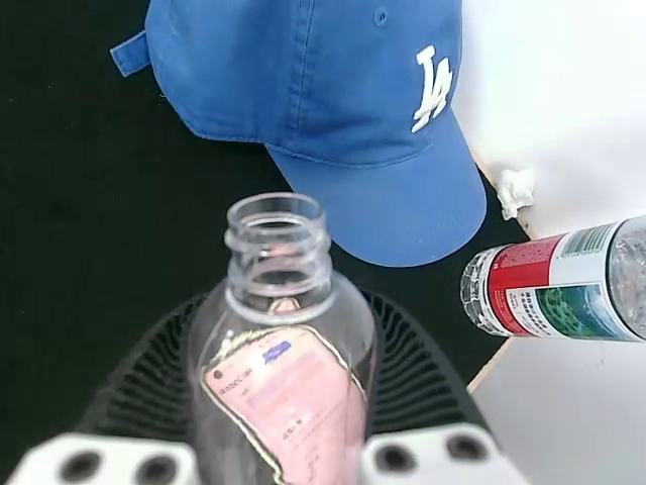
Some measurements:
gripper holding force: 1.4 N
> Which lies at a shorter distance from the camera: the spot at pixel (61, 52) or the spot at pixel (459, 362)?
The spot at pixel (61, 52)
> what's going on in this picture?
a gripper is around a clear open bottle on a dark surface, with a baseball hat and another bottle lying nearby.
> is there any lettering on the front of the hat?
yes, there are white letters on it.
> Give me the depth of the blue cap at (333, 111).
Approximately 0.228m
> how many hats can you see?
just one
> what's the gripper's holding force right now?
the gripper's holding force is 1.4 N.
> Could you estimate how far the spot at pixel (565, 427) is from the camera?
Approximately 0.362m
